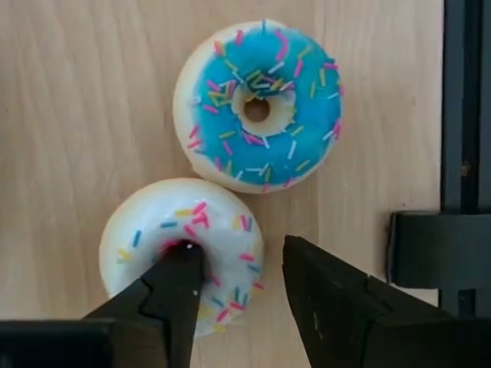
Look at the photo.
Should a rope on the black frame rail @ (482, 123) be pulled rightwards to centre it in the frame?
no
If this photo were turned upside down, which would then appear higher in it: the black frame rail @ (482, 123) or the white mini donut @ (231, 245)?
the white mini donut
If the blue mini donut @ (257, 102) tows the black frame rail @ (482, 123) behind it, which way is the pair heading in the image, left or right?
left
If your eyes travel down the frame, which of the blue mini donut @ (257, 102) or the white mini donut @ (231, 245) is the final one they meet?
the white mini donut
